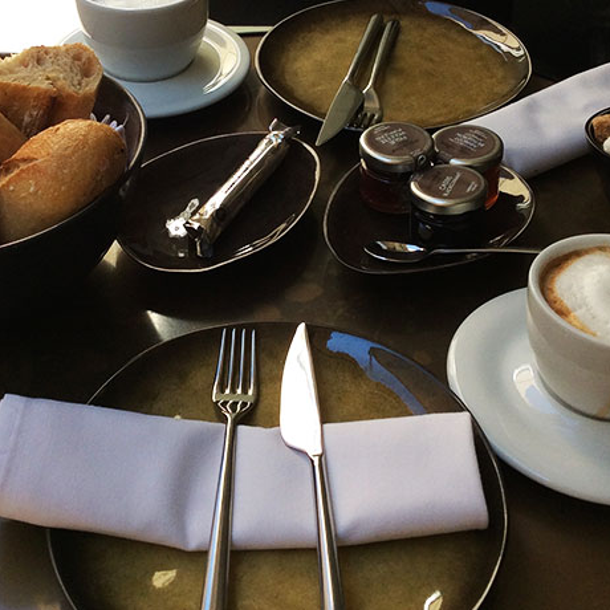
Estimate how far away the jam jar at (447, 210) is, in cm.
60.3
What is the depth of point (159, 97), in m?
0.833
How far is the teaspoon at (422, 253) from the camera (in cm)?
60.5
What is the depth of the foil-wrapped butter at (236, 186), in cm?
66.0
